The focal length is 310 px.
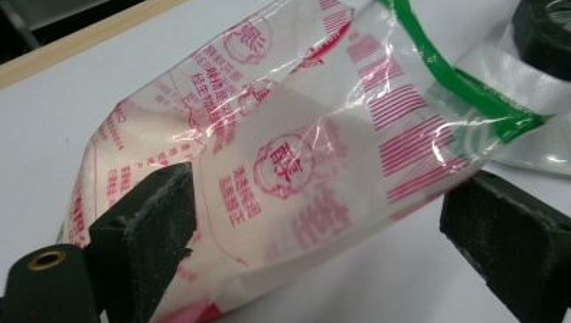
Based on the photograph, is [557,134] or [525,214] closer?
[525,214]

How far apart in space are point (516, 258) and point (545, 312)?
0.011m

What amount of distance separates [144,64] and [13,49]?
1.544m

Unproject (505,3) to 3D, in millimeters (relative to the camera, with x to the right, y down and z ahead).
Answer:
(244, -175, 339)

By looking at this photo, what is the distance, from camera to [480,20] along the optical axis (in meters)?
0.319

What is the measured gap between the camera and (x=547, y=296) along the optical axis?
63mm

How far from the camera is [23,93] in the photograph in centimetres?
27.8

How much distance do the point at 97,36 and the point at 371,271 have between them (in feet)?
1.347

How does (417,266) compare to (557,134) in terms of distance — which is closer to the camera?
(417,266)

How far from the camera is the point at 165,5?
1.396 ft

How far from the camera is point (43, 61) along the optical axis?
356 mm

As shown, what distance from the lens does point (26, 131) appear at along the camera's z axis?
0.245 metres

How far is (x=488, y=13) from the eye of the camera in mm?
326

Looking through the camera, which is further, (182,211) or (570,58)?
(570,58)

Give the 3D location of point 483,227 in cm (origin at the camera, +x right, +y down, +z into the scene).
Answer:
(5.0, 1.7, 7.8)

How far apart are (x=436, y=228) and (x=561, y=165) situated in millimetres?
102

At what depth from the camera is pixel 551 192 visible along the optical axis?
0.185m

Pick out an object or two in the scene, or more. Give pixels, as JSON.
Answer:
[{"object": "packet", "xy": [296, 166]}]
